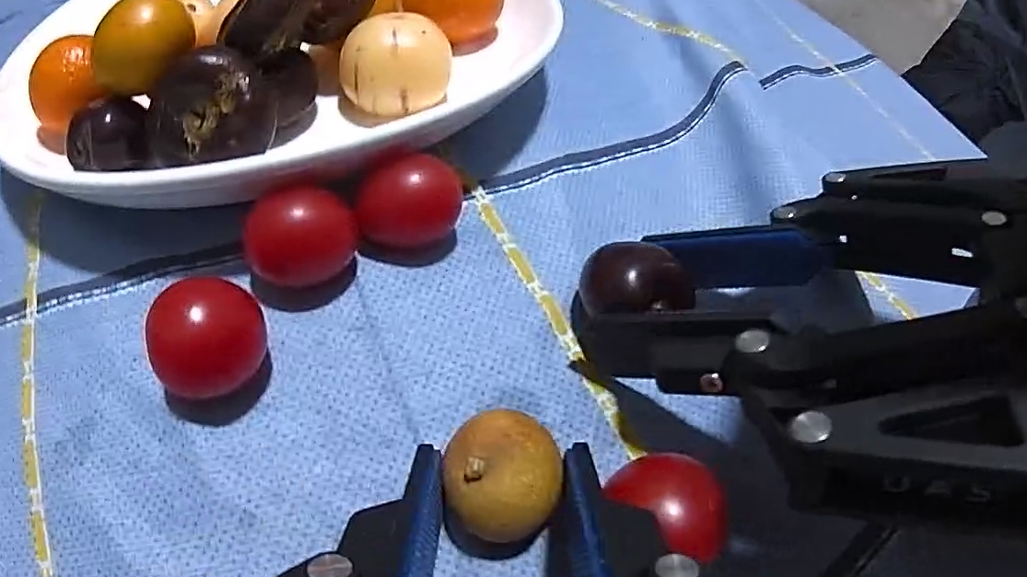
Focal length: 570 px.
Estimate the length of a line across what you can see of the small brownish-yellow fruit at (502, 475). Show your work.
Actual size ~ 2.9 cm
Edge pixels: (502, 409), (502, 547)
Size in the image = 547 - 409 = 138 px
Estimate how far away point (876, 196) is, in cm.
13.8
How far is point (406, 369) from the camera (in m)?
0.14
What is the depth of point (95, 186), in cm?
12.2
